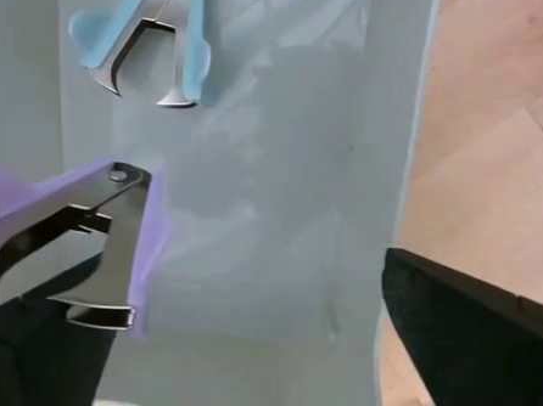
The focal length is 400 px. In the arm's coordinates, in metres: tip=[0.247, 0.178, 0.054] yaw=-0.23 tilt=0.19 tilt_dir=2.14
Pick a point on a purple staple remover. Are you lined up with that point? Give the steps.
Purple staple remover: at (101, 198)
Where the gripper would land: (257, 207)
Gap right in the picture ≈ -0.036 m
Gap up in the picture ≈ 0.020 m
Picture right, in the arm's axes = (cos(yaw), sin(yaw)) = (cos(-0.23), sin(-0.23)) = (0.974, -0.228)
Picture up, in the arm's axes = (-sin(yaw), cos(yaw)) = (0.228, 0.974)
Move = gap right · picture right + gap up · picture up = -0.036 · (0.974, -0.228) + 0.020 · (0.228, 0.974) = (-0.031, 0.028) m
Goal = tip + move = (0.247, 0.178) + (-0.031, 0.028) = (0.216, 0.206) m
Length of the move = √((-0.031)² + 0.028²) = 0.042 m
Lined up (within 0.02 m)? 0.042 ≥ 0.02, so no
